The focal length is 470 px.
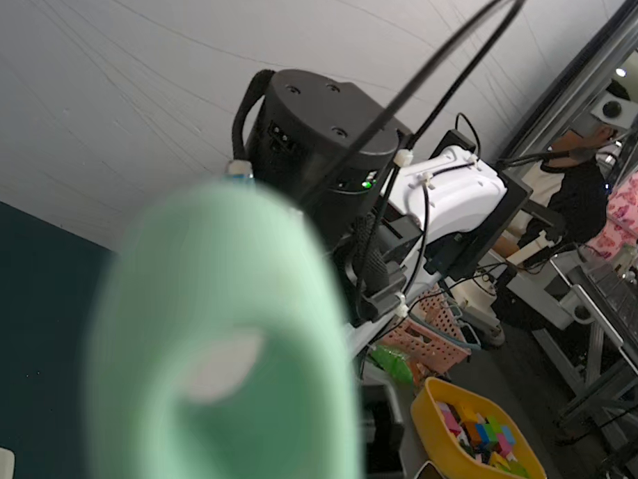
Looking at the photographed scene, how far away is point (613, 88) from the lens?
2.408 ft

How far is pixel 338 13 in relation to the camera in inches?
24.95

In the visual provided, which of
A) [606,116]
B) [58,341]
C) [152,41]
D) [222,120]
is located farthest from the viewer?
[606,116]

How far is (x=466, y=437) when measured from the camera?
0.886m

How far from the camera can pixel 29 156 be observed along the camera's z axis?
66.3 cm

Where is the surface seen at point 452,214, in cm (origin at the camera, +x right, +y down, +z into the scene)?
(9.9, -2.0, 37.1)

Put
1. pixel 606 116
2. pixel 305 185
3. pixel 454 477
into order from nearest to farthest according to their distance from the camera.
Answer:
1. pixel 305 185
2. pixel 606 116
3. pixel 454 477

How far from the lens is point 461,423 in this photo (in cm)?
90.6

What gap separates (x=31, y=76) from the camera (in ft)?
1.999

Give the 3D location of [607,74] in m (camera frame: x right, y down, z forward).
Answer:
(0.413, -0.228, 0.719)

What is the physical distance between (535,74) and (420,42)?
185 mm

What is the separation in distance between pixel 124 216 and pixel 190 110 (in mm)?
204

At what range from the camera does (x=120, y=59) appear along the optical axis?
0.618m

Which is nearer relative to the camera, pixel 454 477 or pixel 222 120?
pixel 222 120

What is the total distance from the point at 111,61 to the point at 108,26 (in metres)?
0.043

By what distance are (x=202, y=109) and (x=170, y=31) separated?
0.358 feet

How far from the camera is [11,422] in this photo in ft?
1.471

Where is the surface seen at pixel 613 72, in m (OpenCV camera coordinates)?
(0.423, -0.230, 0.720)

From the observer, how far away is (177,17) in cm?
60.3

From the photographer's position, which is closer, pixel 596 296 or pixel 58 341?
pixel 58 341

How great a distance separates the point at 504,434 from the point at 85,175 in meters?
0.855

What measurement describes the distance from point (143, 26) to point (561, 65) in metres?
0.604

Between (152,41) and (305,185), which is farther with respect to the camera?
(152,41)
